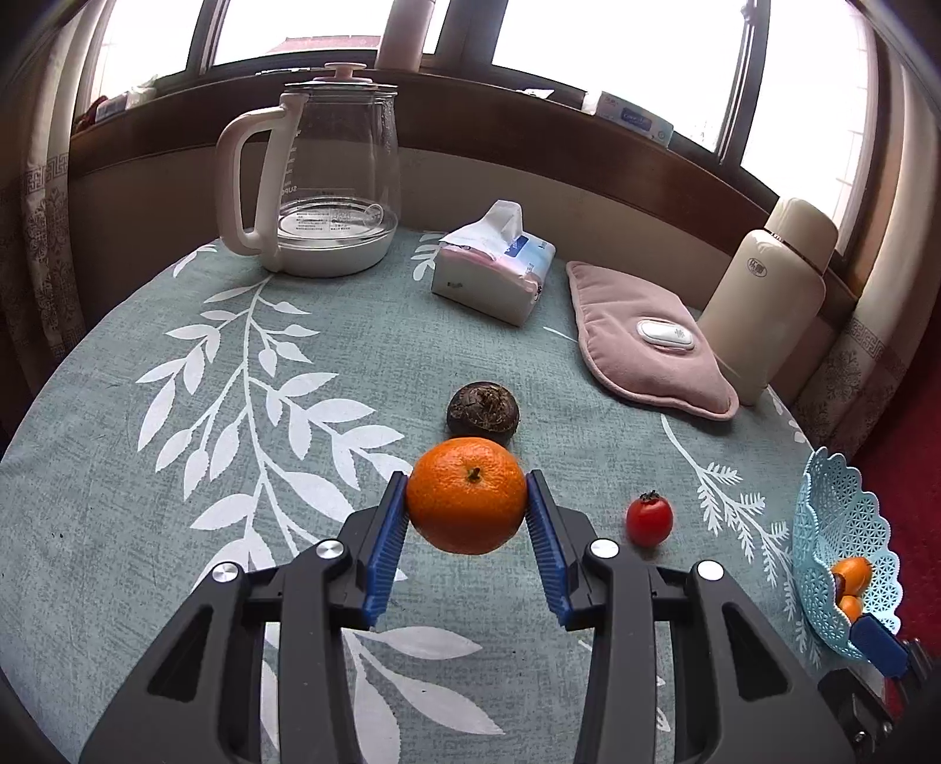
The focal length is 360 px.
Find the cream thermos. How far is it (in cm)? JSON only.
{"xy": [771, 293], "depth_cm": 26.6}
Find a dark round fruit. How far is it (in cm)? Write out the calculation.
Location: (483, 409)
Endpoints: (448, 404), (519, 418)
Span in the image = sqrt((519 - 448)**2 + (418 - 404)**2) = 72 px
Physical span ~ 4.2 cm
Depth = focal length * physical span / span in the image = 360 * 4.2 / 72 = 21.0 cm
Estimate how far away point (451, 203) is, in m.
0.466
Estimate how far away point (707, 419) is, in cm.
27.7
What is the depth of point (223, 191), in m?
0.207
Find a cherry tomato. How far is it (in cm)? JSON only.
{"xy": [648, 519], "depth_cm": 17.1}
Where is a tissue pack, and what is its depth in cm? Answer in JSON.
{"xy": [494, 275], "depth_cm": 29.6}
